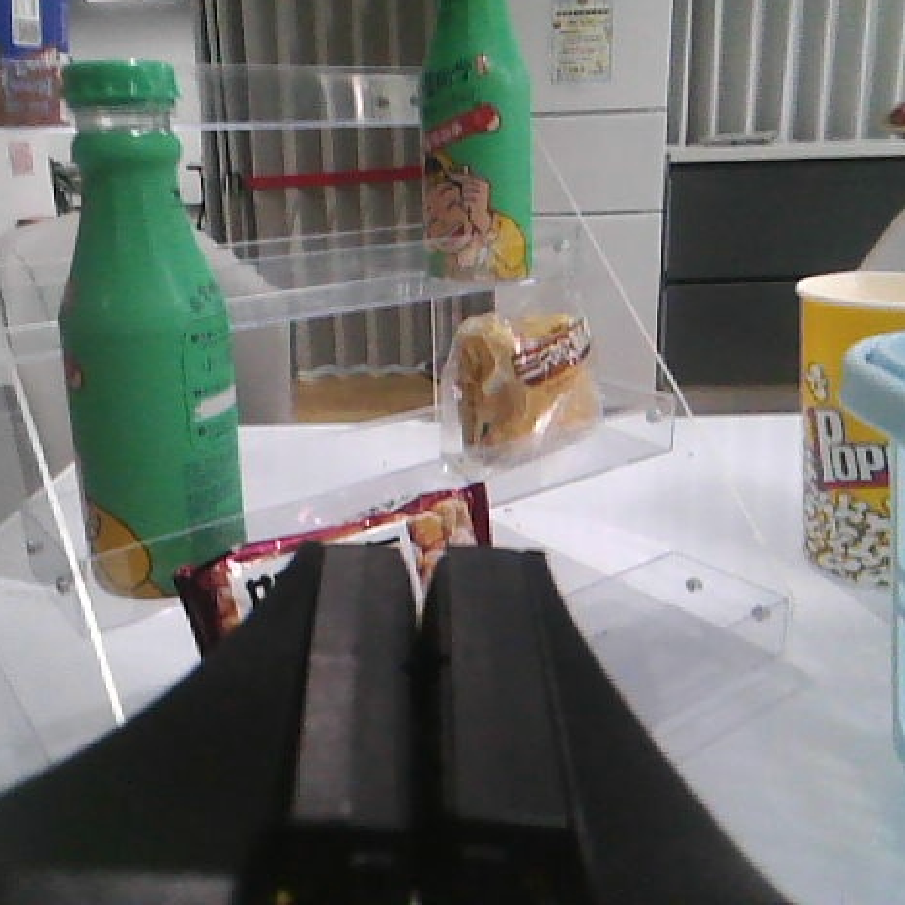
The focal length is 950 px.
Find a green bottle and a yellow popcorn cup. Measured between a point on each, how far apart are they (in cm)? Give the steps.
Green bottle: pixel (151, 345), depth ≈ 35.9 cm
Yellow popcorn cup: pixel (844, 441), depth ≈ 57.1 cm
Offset across the image ≈ 35.8 cm
Depth offset = 57.1 - 35.9 = 21.2 cm
Straight-line distance = √(offset across the image² + depth offset²) = √(35.8² + 21.2²) = 41.6 cm
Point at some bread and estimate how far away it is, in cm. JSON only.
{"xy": [517, 381], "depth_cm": 48.4}
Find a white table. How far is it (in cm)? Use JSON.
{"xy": [714, 753], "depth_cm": 43.9}
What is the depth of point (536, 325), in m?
0.504
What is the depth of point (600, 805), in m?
0.072
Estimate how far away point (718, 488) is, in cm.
75.4
